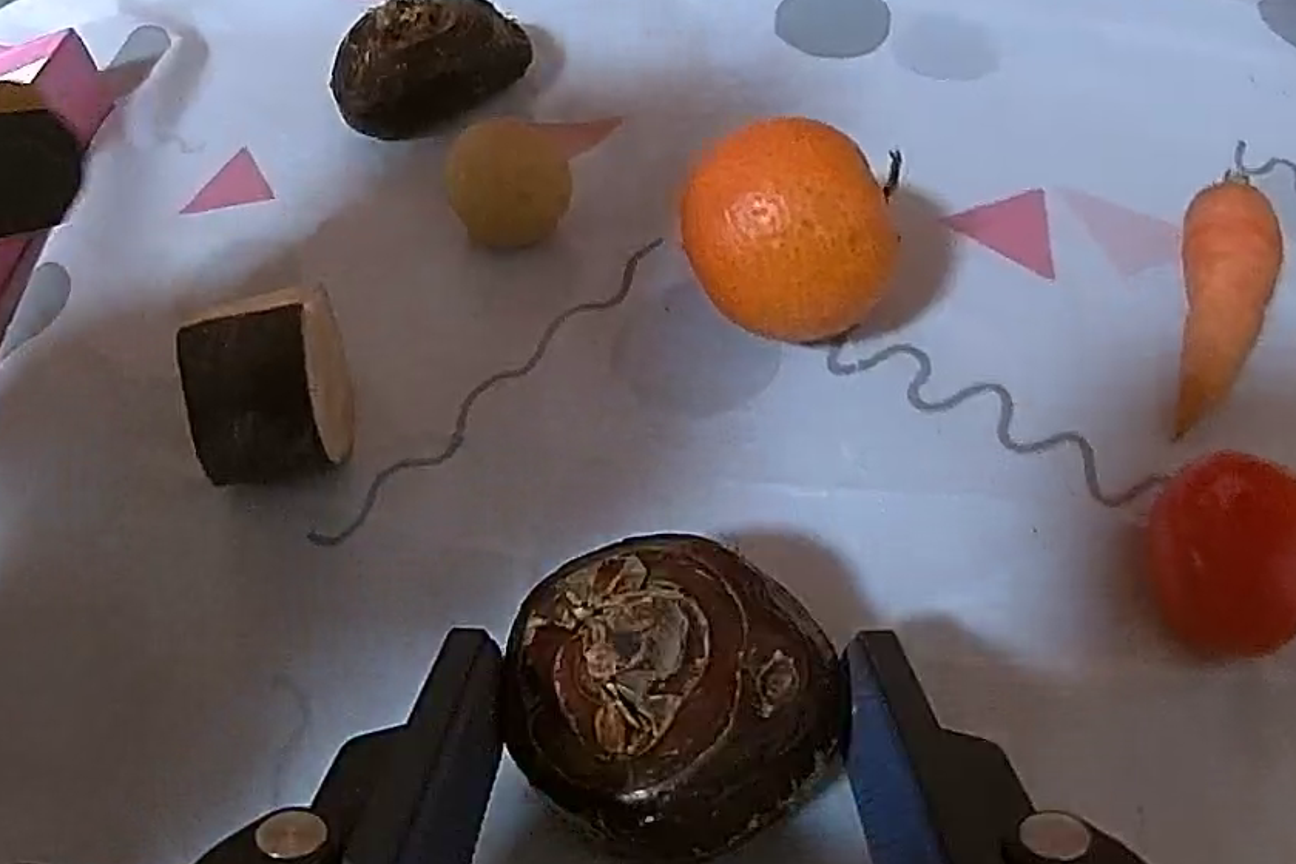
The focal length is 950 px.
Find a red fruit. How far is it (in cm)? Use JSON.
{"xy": [1242, 559], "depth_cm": 11.1}
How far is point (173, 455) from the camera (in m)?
0.16
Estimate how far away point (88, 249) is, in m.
0.20
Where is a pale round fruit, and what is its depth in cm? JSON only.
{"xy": [505, 175], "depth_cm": 17.9}
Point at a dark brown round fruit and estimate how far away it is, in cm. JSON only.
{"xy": [676, 705], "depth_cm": 10.5}
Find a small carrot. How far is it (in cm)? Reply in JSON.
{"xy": [1233, 232], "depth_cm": 15.5}
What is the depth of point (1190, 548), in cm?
11.7
